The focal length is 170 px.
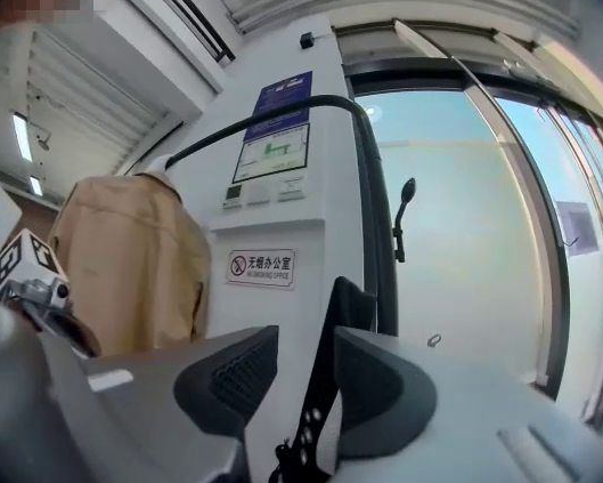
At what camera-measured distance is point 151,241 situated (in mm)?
443

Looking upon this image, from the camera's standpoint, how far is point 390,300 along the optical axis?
17.2 cm

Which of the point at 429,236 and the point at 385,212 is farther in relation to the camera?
the point at 429,236

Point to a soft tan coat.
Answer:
[138, 263]

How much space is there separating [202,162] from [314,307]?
2.907ft

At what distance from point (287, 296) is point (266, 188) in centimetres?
34.1

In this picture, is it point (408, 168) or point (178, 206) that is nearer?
point (178, 206)

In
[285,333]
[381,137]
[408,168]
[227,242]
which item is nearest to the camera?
[285,333]

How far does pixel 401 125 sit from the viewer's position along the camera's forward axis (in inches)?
33.94

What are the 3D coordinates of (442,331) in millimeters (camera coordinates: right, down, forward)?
(558, 356, 516)

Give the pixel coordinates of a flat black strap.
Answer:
(320, 393)

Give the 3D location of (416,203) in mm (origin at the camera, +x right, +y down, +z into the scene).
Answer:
(534, -177, 703)

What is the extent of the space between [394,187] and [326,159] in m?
0.464

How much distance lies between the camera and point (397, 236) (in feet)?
0.645

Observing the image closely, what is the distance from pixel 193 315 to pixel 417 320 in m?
0.819

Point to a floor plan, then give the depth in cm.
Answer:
(269,153), 59.3 cm

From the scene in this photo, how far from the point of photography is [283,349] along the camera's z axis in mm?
424

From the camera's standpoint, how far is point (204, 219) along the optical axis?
2.089ft

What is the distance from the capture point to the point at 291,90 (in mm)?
683

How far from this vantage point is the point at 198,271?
1.788 ft
